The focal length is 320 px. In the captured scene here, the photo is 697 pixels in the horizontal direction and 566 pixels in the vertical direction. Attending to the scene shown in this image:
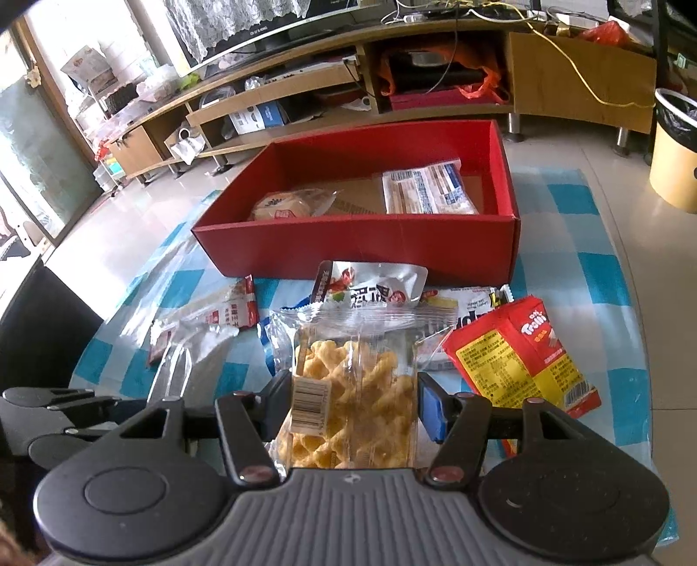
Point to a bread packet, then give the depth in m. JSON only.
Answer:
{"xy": [292, 205], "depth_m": 0.302}

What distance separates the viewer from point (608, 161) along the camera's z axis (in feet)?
2.179

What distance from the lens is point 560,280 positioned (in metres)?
0.224

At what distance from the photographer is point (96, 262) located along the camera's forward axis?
4.034ft

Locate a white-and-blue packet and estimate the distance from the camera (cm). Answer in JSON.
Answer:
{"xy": [427, 192], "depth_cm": 29.8}

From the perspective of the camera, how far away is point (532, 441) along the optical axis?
6.2 cm

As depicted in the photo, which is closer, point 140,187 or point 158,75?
point 158,75

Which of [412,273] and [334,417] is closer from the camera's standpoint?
[334,417]

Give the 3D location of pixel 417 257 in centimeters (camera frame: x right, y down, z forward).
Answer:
(4.9, -3.4, 23.4)

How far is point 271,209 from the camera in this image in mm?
303

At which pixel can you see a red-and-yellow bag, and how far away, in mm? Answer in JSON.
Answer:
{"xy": [519, 353], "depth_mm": 178}

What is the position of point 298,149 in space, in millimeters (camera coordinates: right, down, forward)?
(-67, -197, 380)

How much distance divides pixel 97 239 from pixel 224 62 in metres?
1.182

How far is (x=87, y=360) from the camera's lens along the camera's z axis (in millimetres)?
317

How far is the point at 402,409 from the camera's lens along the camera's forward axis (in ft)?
0.400

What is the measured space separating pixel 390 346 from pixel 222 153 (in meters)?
1.206

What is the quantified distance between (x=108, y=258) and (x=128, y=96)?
0.928 meters

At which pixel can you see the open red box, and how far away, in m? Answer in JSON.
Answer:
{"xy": [349, 244], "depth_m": 0.244}

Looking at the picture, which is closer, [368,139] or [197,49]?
[368,139]

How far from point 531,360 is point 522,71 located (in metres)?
0.796

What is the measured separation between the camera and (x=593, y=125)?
777 mm
